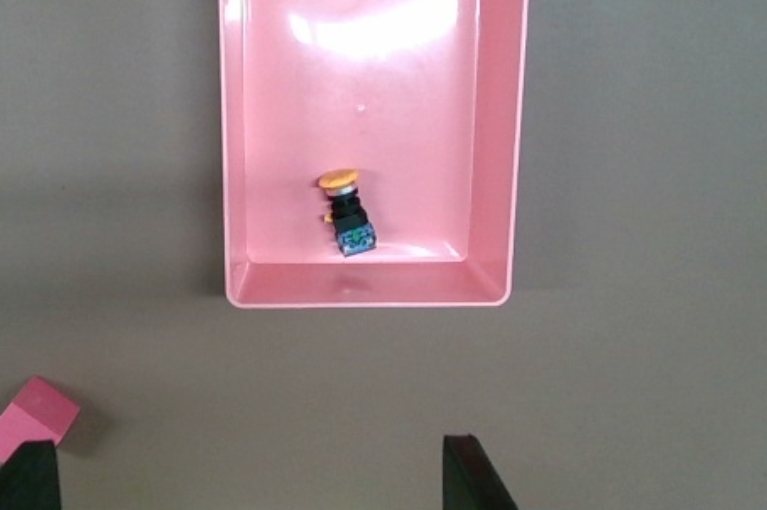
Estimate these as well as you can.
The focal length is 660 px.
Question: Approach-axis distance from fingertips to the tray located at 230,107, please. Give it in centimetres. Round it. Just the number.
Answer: 40

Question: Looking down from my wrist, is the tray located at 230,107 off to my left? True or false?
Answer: True

